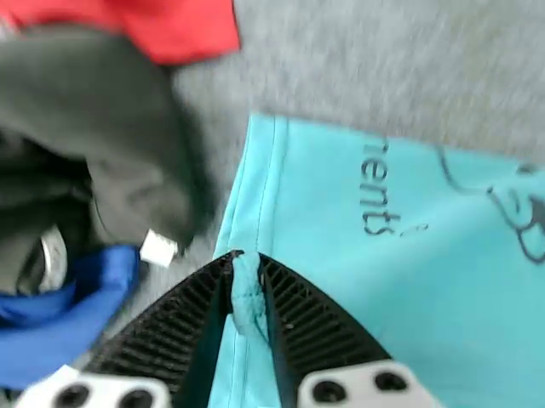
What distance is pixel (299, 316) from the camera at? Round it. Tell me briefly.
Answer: I'd say 10 cm.
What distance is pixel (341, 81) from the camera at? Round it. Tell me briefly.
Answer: I'd say 20 cm.
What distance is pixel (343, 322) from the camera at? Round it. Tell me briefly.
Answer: I'd say 9 cm.
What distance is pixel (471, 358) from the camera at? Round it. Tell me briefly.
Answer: I'd say 17 cm.
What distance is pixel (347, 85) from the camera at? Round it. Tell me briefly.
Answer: I'd say 20 cm.
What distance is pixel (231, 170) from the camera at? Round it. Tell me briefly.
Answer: I'd say 20 cm.
